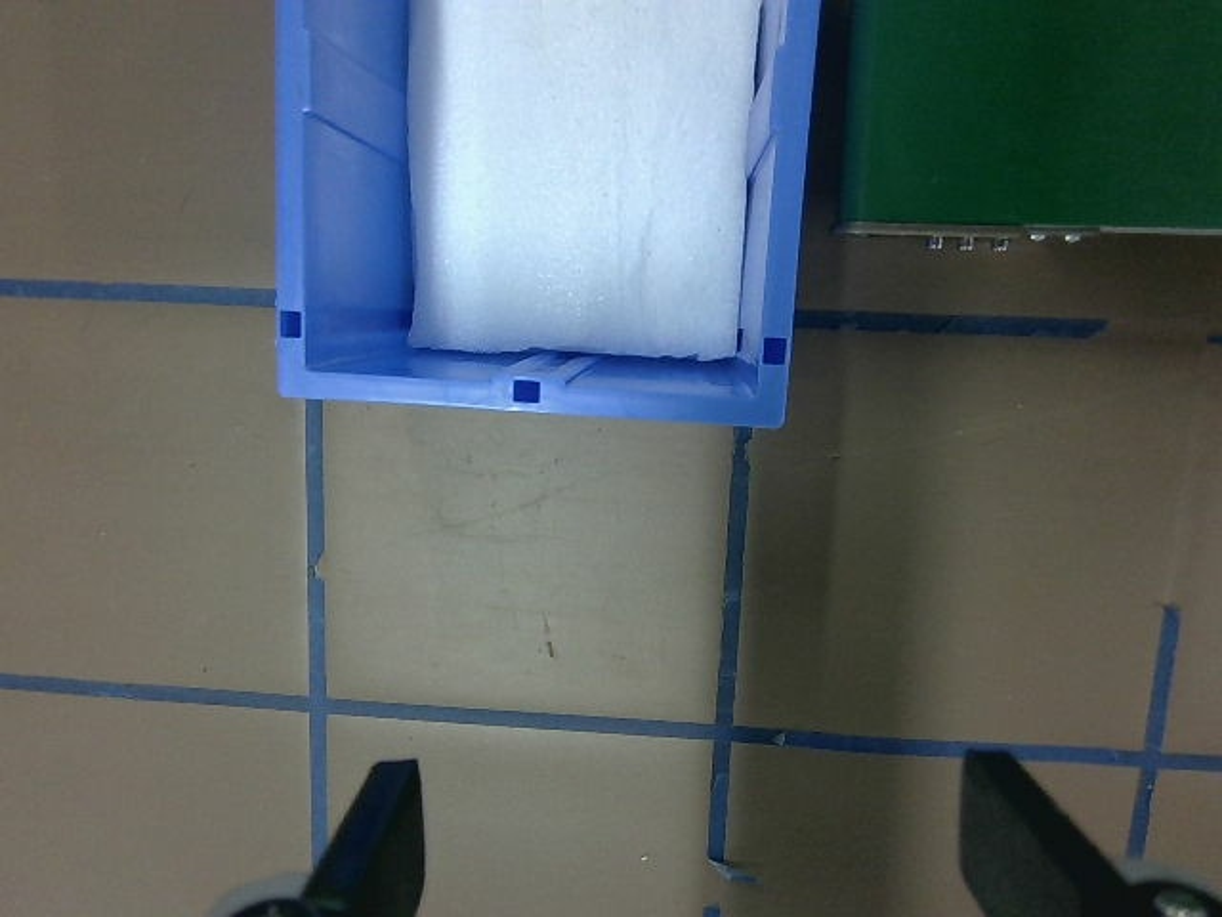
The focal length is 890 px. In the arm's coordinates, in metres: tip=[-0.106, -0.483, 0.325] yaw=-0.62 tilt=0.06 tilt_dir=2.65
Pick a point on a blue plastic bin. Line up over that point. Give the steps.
Blue plastic bin: at (340, 48)
Spot straight below the gripper: (680, 492)
Gap right in the picture ≈ -0.134 m
Gap up in the picture ≈ 0.202 m
Picture right, in the arm's axes = (cos(yaw), sin(yaw)) = (cos(-0.62), sin(-0.62)) = (0.814, -0.581)
Picture up, in the arm's axes = (-sin(yaw), cos(yaw)) = (0.581, 0.814)
Move = gap right · picture right + gap up · picture up = -0.134 · (0.814, -0.581) + 0.202 · (0.581, 0.814) = (0.008, 0.242) m
New position = tip + move = (-0.106, -0.483) + (0.008, 0.242) = (-0.098, -0.241) m
Distance to move = √(0.008² + 0.242²) = 0.242 m
Lined up to begin with (within 0.02 m)? 0.242 ≥ 0.02, so no
